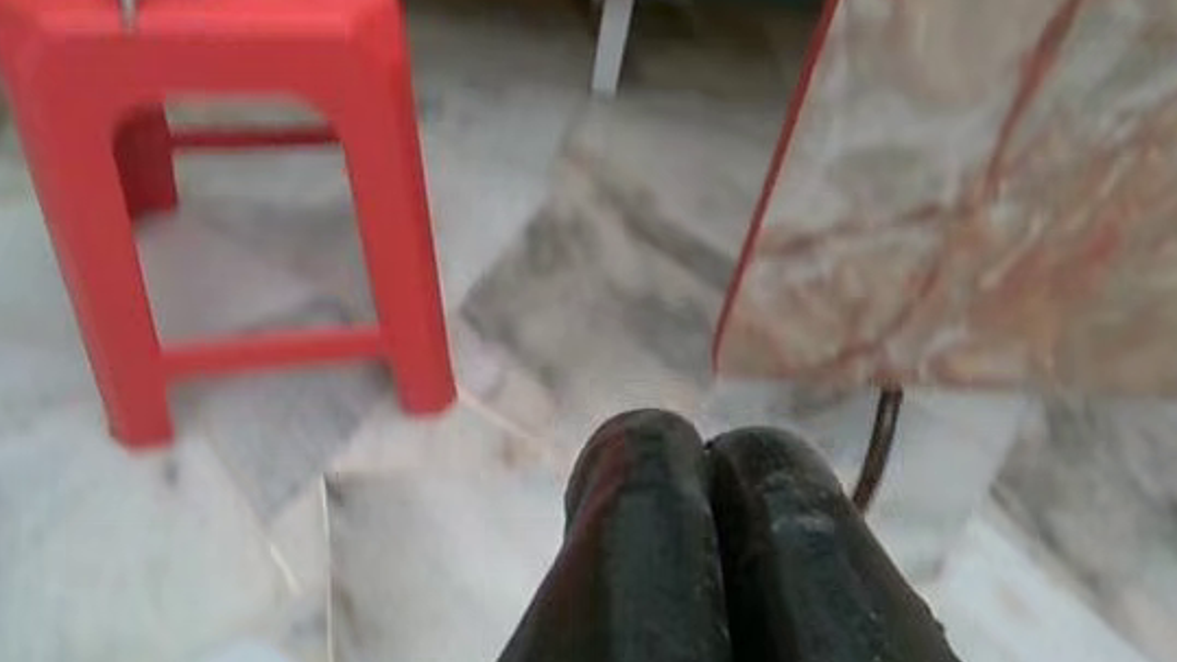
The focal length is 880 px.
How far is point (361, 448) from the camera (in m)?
0.908
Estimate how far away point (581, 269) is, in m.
1.107
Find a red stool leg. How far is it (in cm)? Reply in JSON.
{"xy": [68, 149], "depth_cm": 61.7}
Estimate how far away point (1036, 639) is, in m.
0.903
